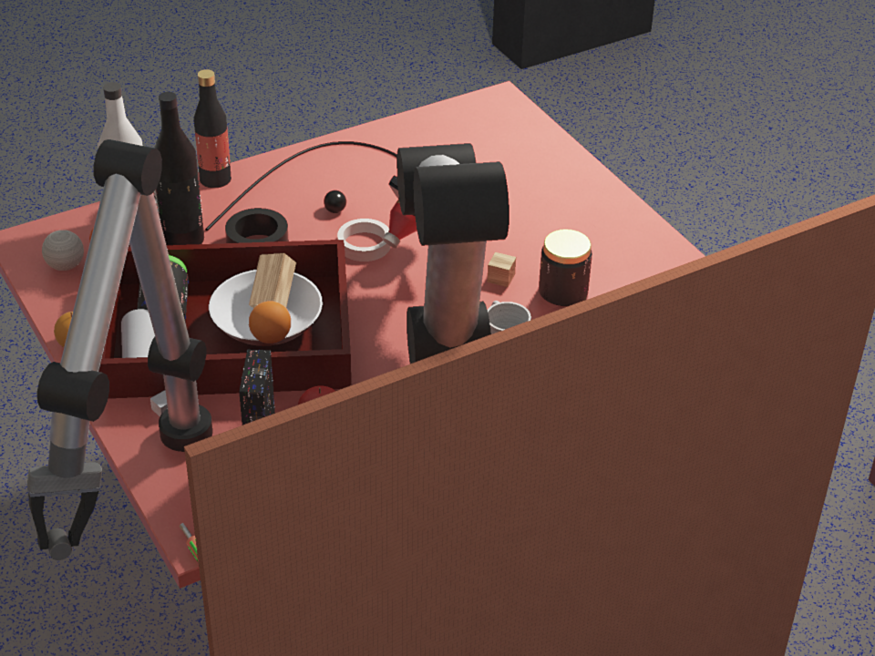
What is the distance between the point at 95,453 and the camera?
3633 mm

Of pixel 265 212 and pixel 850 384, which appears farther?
pixel 265 212

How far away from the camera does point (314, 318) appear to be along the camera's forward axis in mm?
2589

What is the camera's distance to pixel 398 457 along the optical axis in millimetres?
2081

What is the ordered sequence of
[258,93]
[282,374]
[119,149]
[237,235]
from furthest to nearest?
[258,93] → [237,235] → [282,374] → [119,149]

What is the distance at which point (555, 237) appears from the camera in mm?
2674

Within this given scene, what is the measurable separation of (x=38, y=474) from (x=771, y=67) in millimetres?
3532

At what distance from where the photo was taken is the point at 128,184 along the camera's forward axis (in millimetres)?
2010

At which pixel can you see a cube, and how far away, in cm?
[501,269], 272.0 cm

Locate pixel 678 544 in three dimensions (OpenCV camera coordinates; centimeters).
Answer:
(39.8, 35.7, 258.3)

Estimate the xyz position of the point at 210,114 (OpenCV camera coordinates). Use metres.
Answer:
(-0.414, -0.390, 2.852)

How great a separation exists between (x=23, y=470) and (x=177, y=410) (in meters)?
1.341

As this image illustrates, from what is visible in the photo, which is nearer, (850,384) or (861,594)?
(850,384)

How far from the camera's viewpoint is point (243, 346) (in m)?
2.605

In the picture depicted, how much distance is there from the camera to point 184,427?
94.70 inches

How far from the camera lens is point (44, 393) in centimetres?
193.5

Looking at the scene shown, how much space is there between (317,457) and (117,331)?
0.756 m

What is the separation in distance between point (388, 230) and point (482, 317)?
41.1 centimetres
